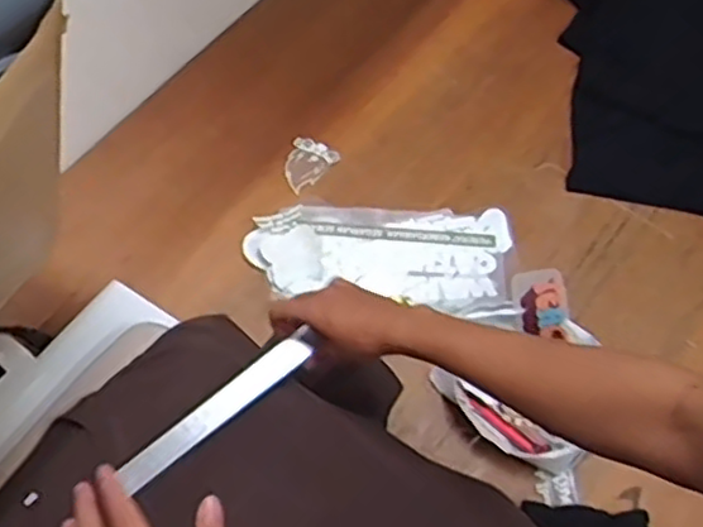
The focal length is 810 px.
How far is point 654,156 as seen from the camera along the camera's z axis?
1.102 meters

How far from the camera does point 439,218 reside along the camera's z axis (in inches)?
39.77

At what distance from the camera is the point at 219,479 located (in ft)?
2.419

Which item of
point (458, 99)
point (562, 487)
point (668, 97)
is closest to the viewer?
point (562, 487)

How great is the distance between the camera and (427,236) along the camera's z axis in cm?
100.6

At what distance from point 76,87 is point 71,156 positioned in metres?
0.088

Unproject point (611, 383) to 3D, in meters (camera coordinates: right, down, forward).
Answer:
(0.184, 0.085, 0.566)

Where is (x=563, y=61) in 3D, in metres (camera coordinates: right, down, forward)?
(0.306, -0.292, 1.151)

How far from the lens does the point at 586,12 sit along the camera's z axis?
49.81 inches

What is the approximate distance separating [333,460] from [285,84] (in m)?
0.578

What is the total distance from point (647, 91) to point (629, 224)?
378mm

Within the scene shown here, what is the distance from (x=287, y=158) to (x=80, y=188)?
0.264m

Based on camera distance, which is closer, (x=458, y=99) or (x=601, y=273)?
(x=601, y=273)

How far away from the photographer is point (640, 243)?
1009 millimetres

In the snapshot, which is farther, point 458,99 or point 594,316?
point 458,99

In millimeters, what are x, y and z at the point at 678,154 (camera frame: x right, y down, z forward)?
(449, -149, 1089)

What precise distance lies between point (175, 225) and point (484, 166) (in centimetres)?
41.9

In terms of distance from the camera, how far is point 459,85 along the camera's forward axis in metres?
1.142

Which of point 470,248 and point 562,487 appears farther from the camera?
point 470,248

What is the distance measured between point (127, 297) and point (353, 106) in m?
0.433

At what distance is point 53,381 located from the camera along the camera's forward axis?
80.3 cm

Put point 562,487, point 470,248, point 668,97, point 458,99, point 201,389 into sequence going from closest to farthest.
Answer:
point 201,389 < point 562,487 < point 470,248 < point 458,99 < point 668,97

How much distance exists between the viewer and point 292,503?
741 mm
